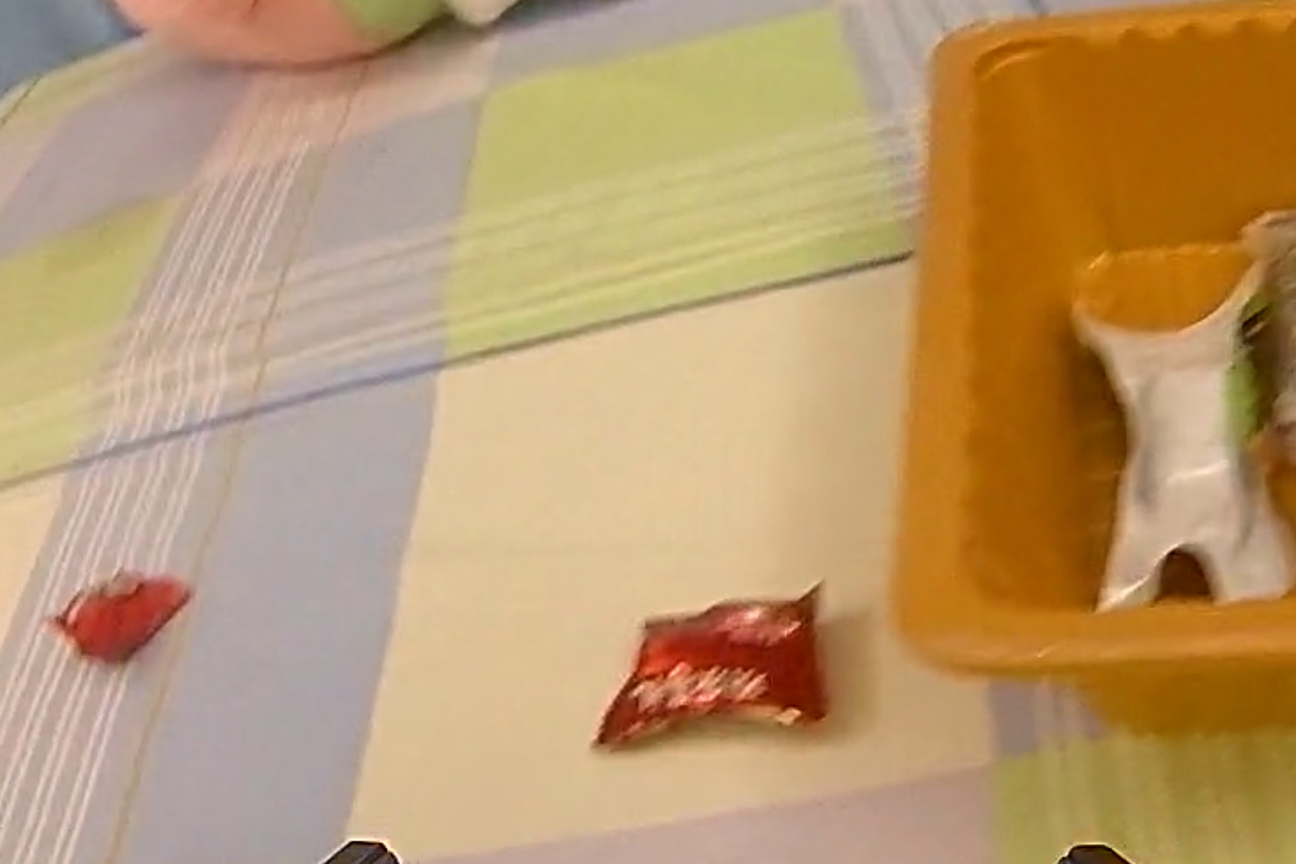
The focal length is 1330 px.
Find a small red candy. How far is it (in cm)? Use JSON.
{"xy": [745, 665], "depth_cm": 27.7}
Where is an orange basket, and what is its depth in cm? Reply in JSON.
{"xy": [1098, 154], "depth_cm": 33.5}
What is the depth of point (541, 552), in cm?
33.6
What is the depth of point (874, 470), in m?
0.323
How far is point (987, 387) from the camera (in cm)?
25.2
